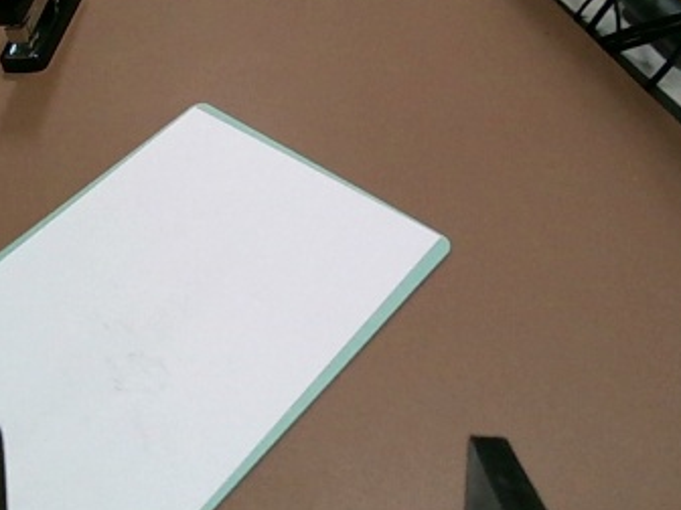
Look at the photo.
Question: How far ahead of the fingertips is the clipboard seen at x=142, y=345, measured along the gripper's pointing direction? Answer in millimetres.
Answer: Close to 263 millimetres.

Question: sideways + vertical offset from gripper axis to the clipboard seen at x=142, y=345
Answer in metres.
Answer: Go 0.071 metres left and 0.069 metres down.

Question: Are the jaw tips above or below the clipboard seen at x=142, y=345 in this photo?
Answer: In the photo, the jaw tips are below the clipboard seen at x=142, y=345.

